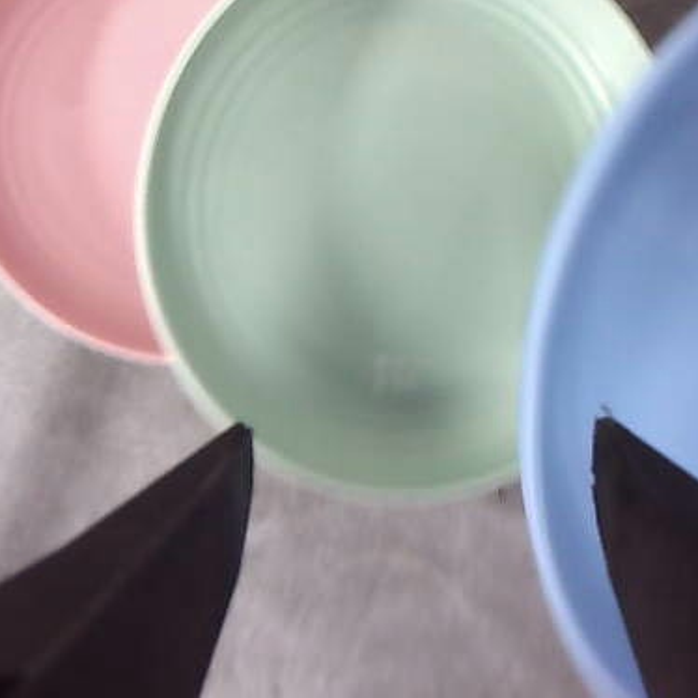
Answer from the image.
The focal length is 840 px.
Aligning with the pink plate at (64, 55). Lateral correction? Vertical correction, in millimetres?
159 to the left; 15 up
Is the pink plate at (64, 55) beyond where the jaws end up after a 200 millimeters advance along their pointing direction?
yes
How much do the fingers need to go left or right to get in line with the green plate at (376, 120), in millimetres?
16 to the left
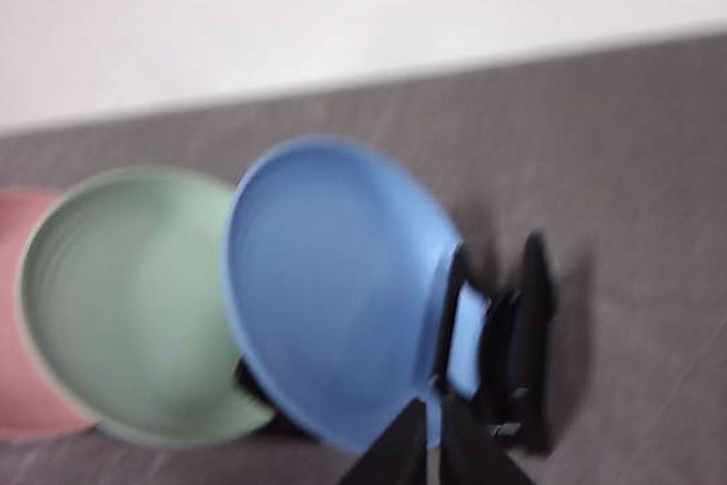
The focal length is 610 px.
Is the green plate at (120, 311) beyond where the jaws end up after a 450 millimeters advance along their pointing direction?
no
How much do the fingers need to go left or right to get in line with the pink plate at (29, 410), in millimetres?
291 to the left
